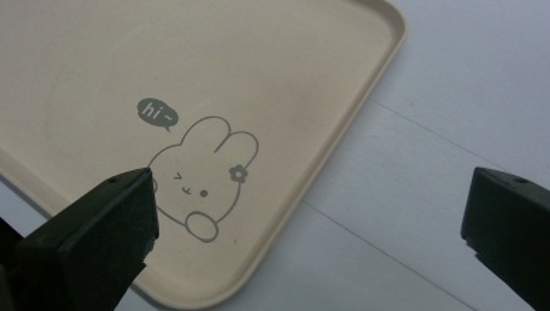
Say the depth of pixel (253, 57). ~23.3 cm
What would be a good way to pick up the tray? Grip it by its raised rim.
How far into the scene is pixel (267, 112), counting from the camera? ~21.2 cm
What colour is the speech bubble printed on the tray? Dark grey.
Distance of the rabbit at (202, 176) from camera < 31 cm? Reply YES or NO. YES
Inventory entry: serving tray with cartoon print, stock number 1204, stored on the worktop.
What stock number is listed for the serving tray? 1204
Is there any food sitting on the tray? No, there is no food visible on the tray.
